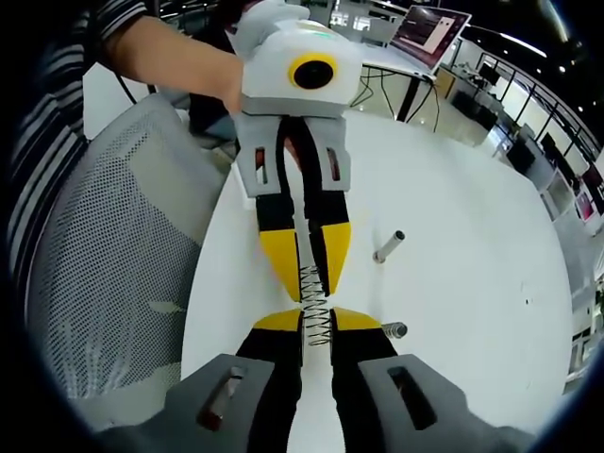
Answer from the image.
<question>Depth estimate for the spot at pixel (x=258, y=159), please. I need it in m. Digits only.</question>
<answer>0.121</answer>
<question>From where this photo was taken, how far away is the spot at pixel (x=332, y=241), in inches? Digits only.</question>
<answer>4.9</answer>
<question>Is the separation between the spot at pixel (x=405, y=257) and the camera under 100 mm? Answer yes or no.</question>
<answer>no</answer>
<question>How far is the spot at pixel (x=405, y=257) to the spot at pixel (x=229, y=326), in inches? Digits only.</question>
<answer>8.8</answer>
